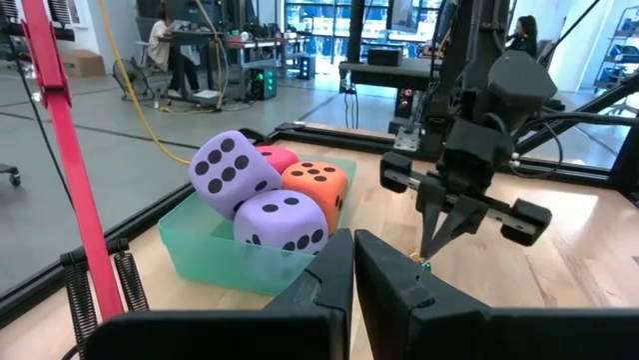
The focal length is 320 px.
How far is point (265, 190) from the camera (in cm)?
36.6
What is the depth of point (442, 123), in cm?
68.4
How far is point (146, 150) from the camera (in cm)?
289.2
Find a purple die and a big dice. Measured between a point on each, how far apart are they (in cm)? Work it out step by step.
Purple die: pixel (232, 173), depth ≈ 34.9 cm
Big dice: pixel (316, 179), depth ≈ 41.9 cm
Difference in the image plane ≈ 8.9 cm
Depth difference = 41.9 − 34.9 = 7.0 cm
Straight-line distance = √(difference in the image plane² + depth difference²) = √(8.9² + 7.0²) = 11.3 cm
